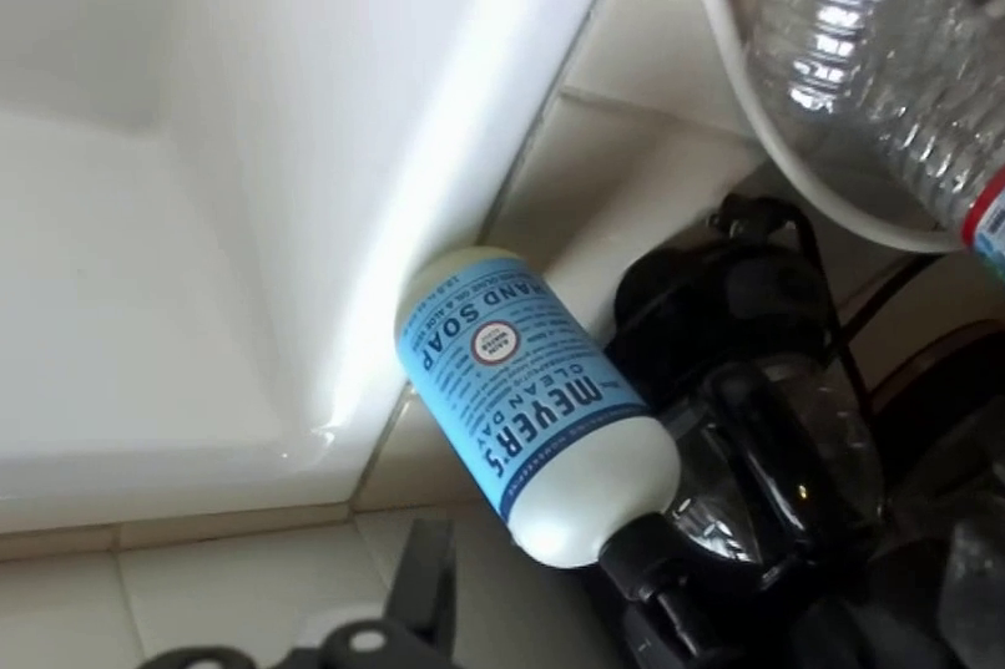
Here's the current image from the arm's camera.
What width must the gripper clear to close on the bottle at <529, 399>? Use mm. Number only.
64
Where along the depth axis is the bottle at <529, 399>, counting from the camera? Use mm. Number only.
312
